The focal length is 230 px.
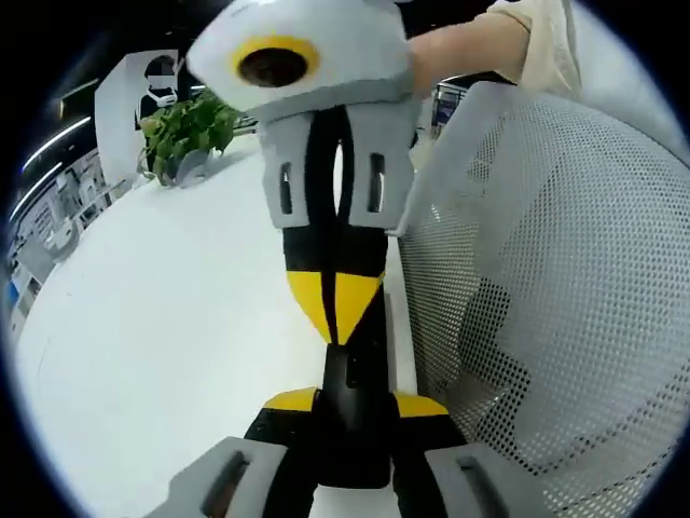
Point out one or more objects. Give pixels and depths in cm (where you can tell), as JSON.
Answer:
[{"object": "green plant", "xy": [189, 130], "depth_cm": 39.9}, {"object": "white table", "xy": [162, 324]}, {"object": "remote control", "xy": [361, 432], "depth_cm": 9.7}]

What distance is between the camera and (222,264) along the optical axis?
210 millimetres

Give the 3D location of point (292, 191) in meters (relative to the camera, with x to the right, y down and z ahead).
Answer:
(-0.034, -0.046, 0.111)

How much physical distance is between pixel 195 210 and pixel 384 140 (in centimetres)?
37.7

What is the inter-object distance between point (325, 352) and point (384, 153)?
12.4 cm

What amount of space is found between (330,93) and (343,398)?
147 millimetres

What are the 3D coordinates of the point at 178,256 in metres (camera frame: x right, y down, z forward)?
(-0.225, -0.028, 0.221)

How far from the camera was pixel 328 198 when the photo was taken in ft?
0.413

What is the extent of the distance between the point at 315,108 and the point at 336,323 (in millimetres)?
115

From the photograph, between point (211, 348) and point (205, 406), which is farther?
point (211, 348)

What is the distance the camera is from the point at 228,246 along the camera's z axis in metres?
0.234

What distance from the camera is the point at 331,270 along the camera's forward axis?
12.4 cm

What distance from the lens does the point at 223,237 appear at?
0.248m

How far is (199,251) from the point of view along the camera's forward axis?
0.227 m

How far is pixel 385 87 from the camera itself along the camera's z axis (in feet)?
0.215

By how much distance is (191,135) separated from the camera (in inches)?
15.92

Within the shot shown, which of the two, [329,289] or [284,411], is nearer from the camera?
[284,411]

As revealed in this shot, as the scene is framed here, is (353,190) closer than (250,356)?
Yes
